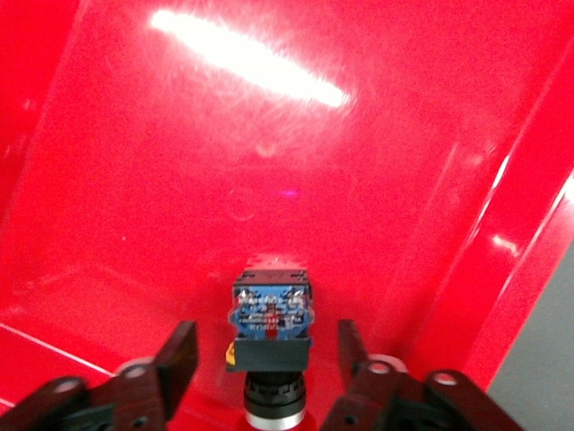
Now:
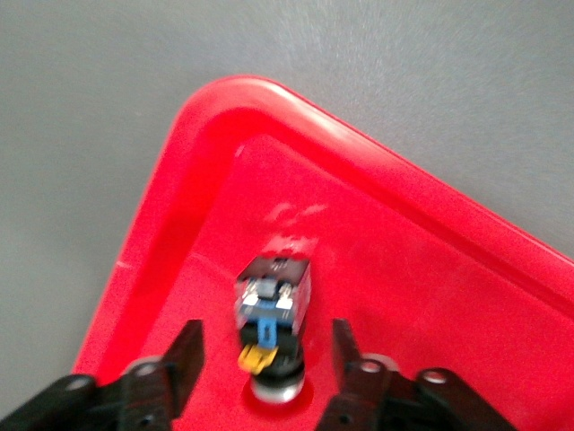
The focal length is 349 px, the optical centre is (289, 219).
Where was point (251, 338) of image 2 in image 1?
moved
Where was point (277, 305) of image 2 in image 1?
moved
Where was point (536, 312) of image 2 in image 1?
out of view
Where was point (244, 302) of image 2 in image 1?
moved
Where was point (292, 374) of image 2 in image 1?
moved
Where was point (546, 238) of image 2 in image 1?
out of view
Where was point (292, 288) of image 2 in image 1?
moved
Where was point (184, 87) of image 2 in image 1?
out of view
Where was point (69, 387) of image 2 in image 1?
on the gripper
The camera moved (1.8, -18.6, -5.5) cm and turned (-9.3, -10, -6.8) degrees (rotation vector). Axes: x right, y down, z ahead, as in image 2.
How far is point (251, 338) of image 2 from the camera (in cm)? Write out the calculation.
Match in image 1: it moved, so can't triangulate
Depth ≈ 15.7 cm
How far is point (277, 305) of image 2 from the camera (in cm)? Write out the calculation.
Match in image 1: it moved, so can't triangulate
Depth ≈ 15.1 cm
